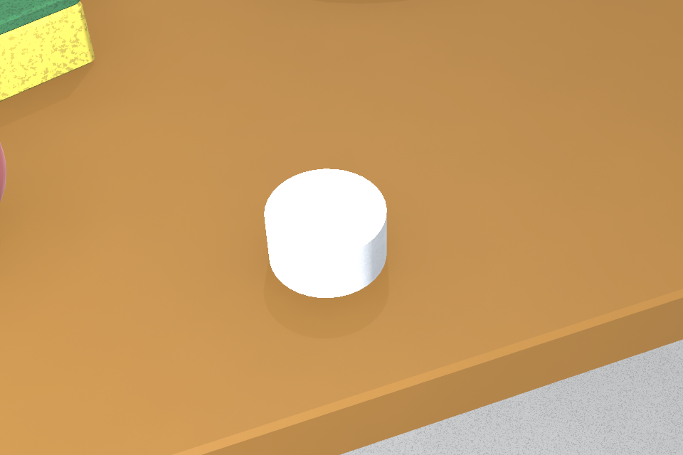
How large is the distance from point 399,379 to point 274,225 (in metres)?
0.07

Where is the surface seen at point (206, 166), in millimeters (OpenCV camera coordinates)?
(-52, -24, 421)

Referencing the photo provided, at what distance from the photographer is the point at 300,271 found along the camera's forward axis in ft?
1.20

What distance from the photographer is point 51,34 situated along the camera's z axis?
444 millimetres

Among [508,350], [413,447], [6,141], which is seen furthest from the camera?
[413,447]

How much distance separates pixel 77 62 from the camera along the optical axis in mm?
460

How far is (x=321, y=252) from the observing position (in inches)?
14.13

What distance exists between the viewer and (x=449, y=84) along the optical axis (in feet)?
1.48

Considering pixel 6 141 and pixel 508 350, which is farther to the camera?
pixel 6 141

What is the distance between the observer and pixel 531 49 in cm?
46.4

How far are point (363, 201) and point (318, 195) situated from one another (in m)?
0.02

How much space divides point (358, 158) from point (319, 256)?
0.07 m

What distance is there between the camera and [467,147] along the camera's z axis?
0.42 metres

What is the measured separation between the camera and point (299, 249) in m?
0.36

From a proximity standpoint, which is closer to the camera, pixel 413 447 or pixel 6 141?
pixel 6 141

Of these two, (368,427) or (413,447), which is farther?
(413,447)

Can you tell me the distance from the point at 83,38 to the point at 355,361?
193 mm

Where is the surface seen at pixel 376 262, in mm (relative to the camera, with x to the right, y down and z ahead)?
(12, 12, 373)

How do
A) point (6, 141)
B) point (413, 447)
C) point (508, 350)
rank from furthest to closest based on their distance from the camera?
point (413, 447)
point (6, 141)
point (508, 350)

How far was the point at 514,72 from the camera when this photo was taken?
0.45 m

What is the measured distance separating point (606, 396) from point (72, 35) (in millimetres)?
860

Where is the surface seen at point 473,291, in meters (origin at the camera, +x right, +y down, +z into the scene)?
(0.045, 0.022, 0.374)
